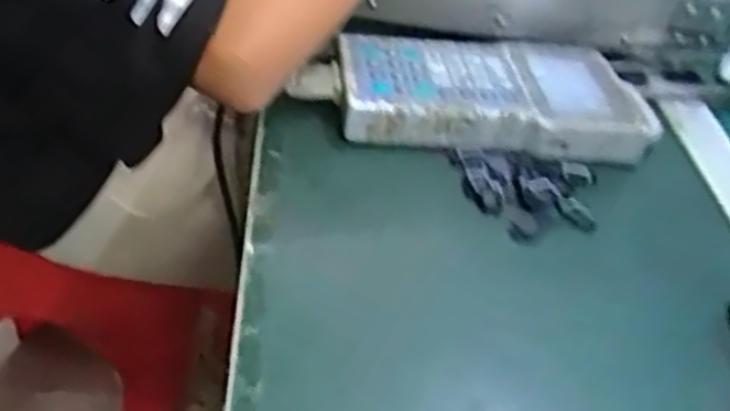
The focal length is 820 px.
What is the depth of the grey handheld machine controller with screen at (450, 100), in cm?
56.7
